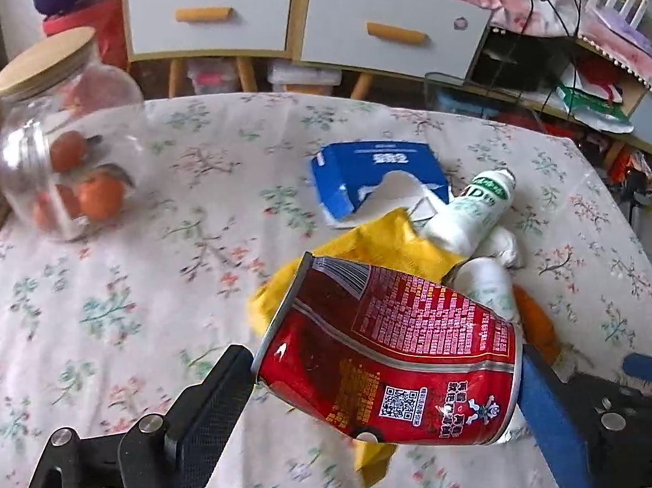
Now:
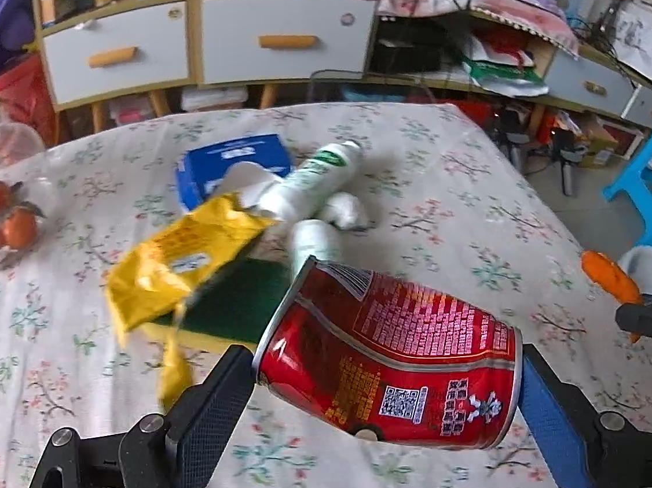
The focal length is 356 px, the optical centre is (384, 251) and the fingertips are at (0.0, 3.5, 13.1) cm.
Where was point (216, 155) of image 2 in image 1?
[366, 156]
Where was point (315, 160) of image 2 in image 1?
[479, 187]
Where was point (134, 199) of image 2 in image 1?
[259, 187]
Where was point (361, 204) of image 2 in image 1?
[516, 243]
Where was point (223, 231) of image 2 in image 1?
[405, 259]
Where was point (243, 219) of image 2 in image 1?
[426, 247]
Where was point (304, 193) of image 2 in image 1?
[476, 226]
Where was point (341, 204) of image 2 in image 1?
[504, 241]
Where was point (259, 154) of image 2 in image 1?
[413, 165]
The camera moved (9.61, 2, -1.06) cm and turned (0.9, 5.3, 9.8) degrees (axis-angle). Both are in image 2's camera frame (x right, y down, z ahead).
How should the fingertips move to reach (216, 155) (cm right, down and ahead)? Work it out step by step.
Match in image 1: (366, 156)
Lens distortion: too large to triangulate
Depth ≈ 27.9 cm
Right of the camera ≈ -14.8 cm
Down from the camera ≈ -8.4 cm
From the fingertips = (right, down, depth) - fingertips = (-14.8, -8.4, 27.9) - (0.0, 3.5, 13.1) = (-14.8, -11.9, 14.8) cm
Would the fingertips close on that exact spot? no
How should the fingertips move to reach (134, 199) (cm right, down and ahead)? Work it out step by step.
Match in image 1: (259, 187)
Lens distortion: too large to triangulate
Depth ≈ 25.2 cm
Right of the camera ≈ -21.9 cm
Down from the camera ≈ -4.5 cm
From the fingertips = (right, down, depth) - fingertips = (-21.9, -4.5, 25.2) - (0.0, 3.5, 13.1) = (-21.9, -8.0, 12.1) cm
Would the fingertips close on that exact spot? no
